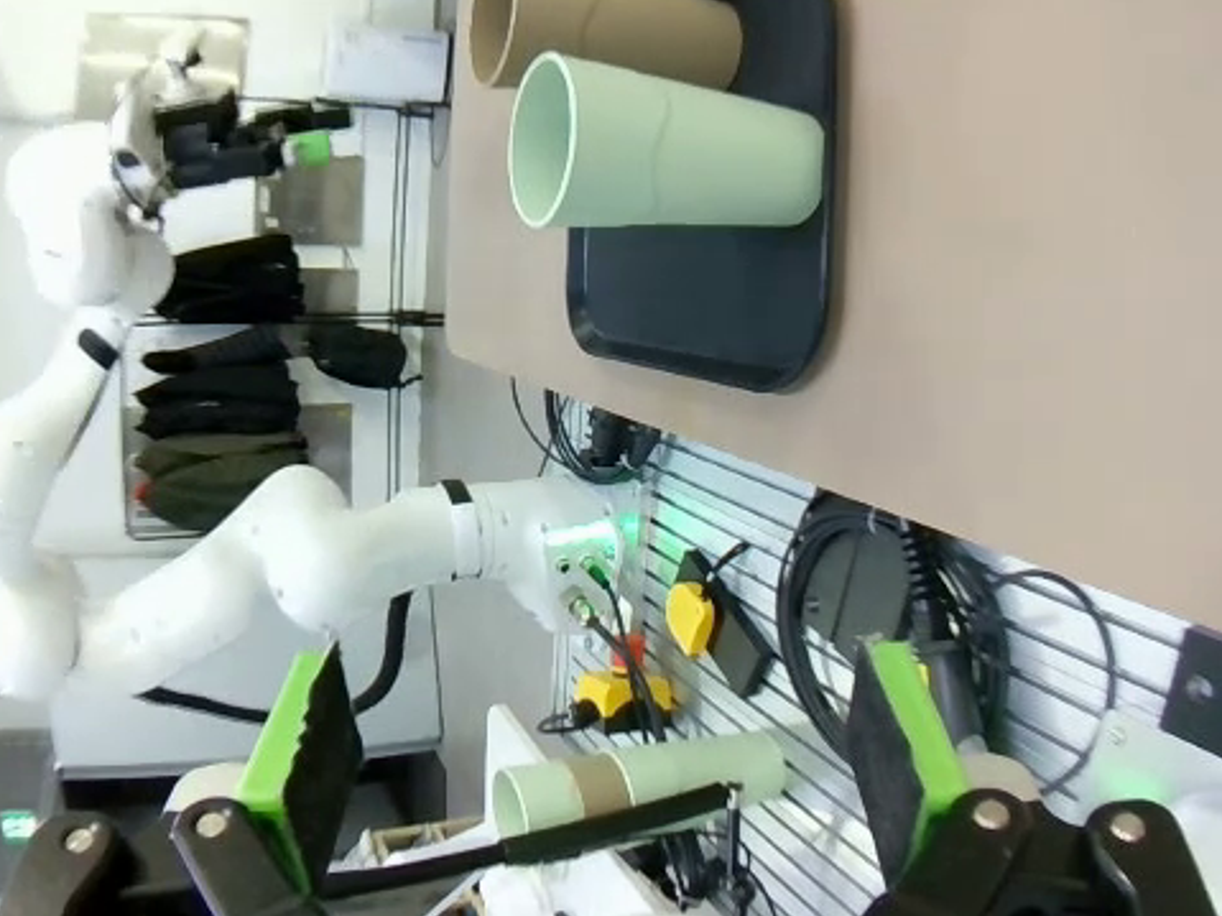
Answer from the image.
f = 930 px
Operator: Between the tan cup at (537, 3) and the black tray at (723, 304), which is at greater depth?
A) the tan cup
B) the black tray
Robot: B
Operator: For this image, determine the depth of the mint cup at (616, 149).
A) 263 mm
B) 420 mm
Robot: B
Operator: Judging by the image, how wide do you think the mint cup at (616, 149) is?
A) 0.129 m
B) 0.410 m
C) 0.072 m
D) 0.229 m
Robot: C
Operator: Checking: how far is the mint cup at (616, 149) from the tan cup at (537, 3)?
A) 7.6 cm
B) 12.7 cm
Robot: B
